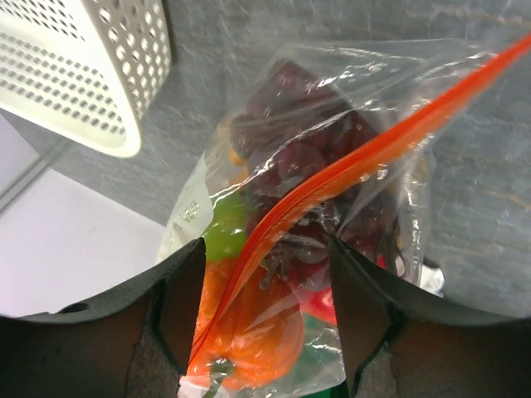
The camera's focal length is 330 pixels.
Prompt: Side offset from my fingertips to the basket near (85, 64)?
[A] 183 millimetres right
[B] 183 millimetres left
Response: B

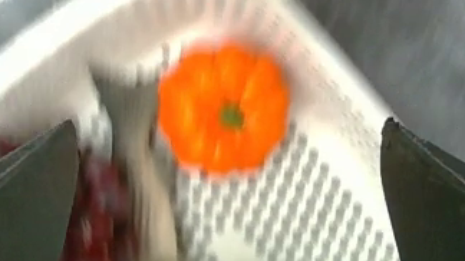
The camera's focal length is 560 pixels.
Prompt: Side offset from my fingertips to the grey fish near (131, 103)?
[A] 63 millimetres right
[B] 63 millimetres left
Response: B

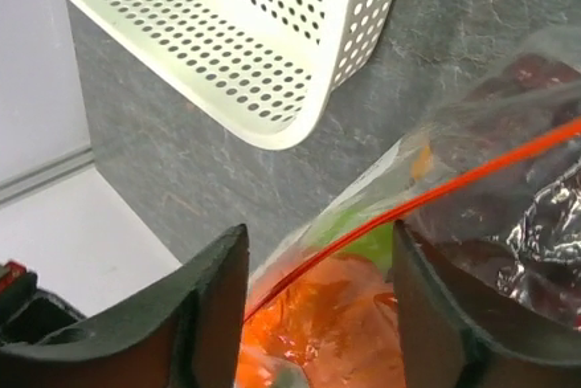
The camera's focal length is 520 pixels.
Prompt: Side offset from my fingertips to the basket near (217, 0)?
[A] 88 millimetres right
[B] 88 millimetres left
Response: B

